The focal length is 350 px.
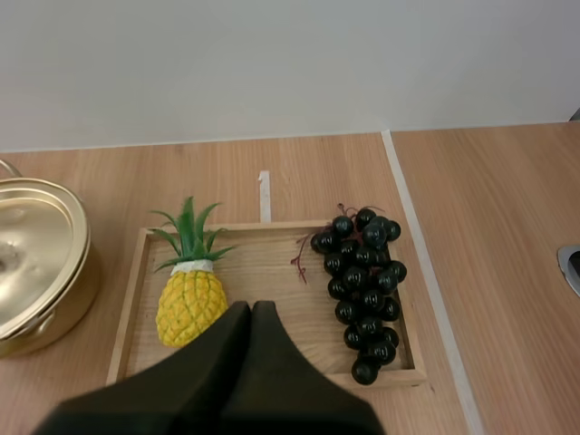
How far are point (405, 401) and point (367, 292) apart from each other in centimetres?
10.0

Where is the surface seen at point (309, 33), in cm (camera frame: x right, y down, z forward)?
(1.7, -19.0, 35.8)

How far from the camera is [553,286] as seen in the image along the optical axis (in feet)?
1.15

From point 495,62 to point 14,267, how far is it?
1.716 feet

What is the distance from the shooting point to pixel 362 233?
0.32 meters

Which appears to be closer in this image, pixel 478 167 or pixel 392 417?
pixel 392 417

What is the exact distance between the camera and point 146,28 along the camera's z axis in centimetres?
34.2

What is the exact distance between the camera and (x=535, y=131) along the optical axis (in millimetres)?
471

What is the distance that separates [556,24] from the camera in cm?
36.6

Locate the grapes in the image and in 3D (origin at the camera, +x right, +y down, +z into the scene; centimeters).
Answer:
(363, 271), at (6.0, 4.3, 29.8)

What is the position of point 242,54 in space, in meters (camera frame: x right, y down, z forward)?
(-0.054, -0.176, 0.372)

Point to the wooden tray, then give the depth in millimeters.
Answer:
(127, 299), 326 millimeters

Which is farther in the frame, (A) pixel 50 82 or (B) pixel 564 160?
(B) pixel 564 160

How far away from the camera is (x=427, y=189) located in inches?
16.57

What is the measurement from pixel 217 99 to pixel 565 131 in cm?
45.9

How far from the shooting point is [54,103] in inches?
16.08

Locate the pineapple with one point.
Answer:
(189,303)

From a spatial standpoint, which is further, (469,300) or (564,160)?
(564,160)

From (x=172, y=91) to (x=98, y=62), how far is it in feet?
0.26

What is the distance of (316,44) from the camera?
36.8 centimetres
